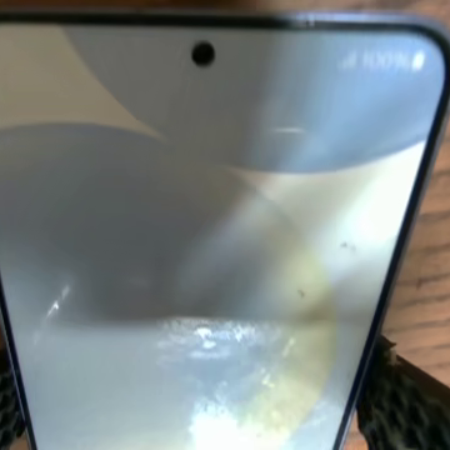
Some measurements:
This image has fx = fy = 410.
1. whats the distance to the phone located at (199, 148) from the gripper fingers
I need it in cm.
I estimate 5.5 centimetres.
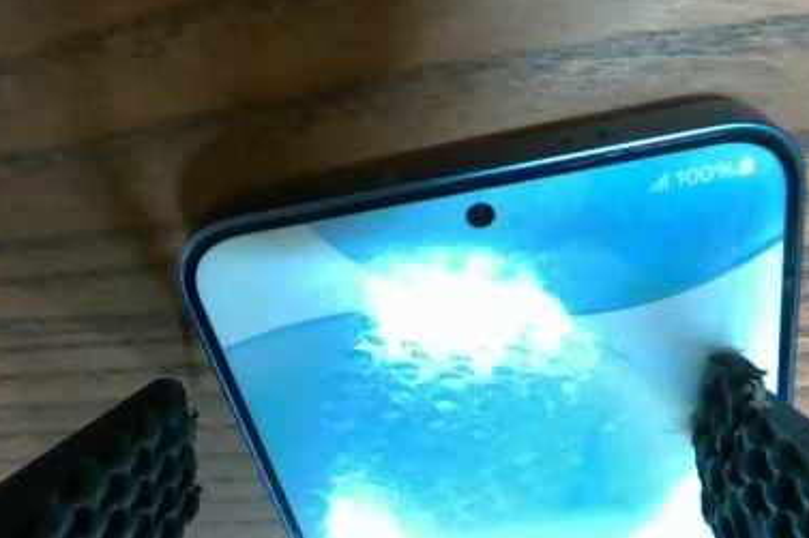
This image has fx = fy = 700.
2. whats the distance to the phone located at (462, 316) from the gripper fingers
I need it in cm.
I estimate 1.7 centimetres.
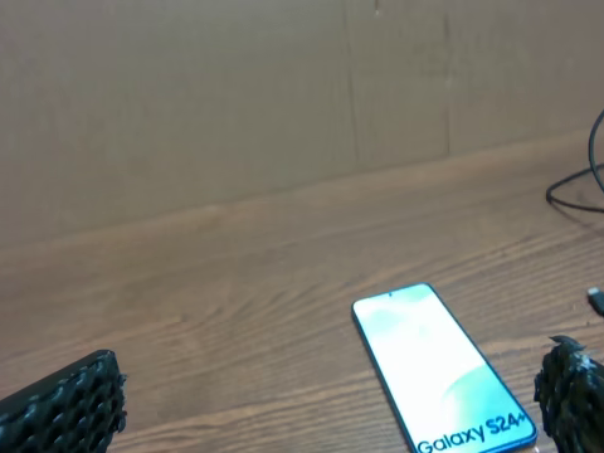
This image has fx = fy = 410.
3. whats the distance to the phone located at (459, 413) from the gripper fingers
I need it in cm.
I estimate 20.0 centimetres.
